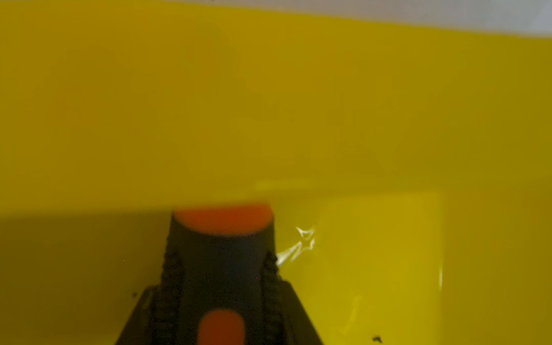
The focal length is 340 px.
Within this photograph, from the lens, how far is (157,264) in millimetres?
100

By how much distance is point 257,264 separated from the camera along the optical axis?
7.7 centimetres

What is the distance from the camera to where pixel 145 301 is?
0.259ft

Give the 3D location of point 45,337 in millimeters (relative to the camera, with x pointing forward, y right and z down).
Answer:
(90, -62, 41)

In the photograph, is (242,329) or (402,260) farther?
(402,260)

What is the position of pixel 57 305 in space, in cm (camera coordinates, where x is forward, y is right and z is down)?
(9.0, -5.9, 3.3)

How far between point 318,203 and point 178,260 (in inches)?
2.18

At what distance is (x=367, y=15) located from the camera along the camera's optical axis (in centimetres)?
11.9

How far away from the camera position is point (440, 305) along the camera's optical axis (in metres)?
0.146

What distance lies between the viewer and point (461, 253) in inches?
5.37

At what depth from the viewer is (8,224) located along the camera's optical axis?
0.081m

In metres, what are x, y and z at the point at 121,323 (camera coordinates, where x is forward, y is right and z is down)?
(0.099, -0.044, 0.039)

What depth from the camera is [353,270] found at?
0.128m

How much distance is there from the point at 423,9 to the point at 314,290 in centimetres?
10.0

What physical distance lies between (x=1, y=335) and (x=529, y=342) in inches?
5.74

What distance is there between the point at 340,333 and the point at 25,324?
97 mm

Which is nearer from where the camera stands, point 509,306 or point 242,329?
point 242,329

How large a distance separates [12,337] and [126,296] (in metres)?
0.029

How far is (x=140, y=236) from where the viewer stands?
0.096 m

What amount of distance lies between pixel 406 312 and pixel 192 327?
0.310 feet
